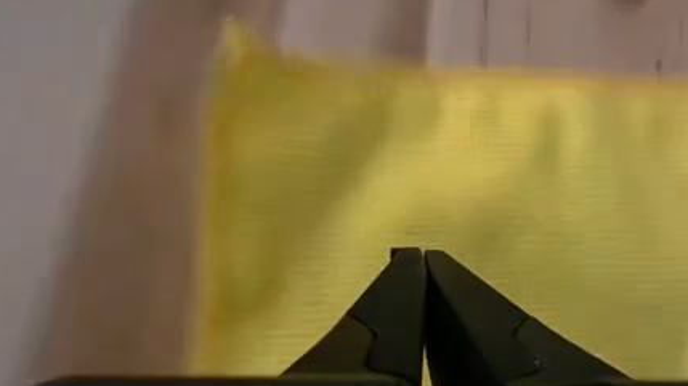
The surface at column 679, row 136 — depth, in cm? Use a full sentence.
The surface at column 679, row 136 has a depth from the camera of 15.0 centimetres.
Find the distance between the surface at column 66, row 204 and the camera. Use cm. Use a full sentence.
Measured from the camera, the surface at column 66, row 204 is 13.9 centimetres away.
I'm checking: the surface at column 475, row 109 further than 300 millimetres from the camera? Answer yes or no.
No.
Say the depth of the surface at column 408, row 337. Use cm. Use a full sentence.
The distance from the camera to the surface at column 408, row 337 is 6.7 centimetres.
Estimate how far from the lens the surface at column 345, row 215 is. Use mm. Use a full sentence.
Relative to the camera, the surface at column 345, row 215 sits at a depth of 140 millimetres.
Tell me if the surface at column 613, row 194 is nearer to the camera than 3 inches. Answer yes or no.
No.
